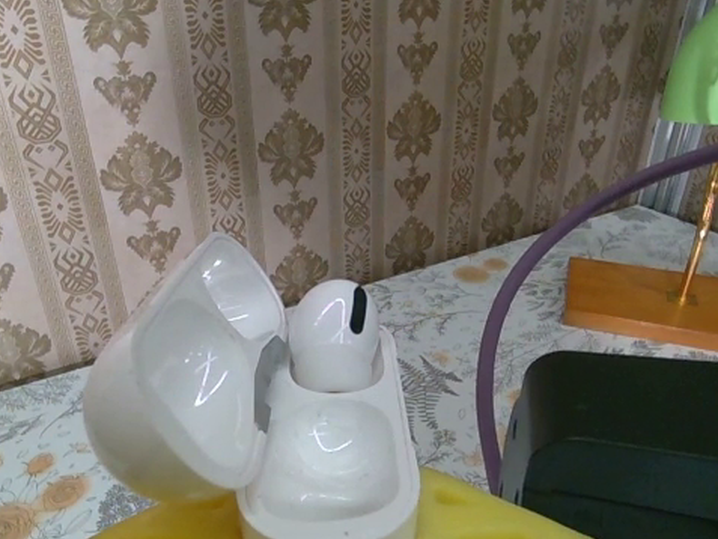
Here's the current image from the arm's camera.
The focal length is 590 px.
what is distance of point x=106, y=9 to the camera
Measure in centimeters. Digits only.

43.3

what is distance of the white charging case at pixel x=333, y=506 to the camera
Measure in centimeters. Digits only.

6.2

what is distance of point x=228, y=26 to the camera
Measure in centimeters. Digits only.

48.5

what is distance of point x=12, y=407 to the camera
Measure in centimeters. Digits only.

46.4

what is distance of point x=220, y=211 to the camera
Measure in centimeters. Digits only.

54.6

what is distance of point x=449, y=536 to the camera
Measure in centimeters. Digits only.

6.7

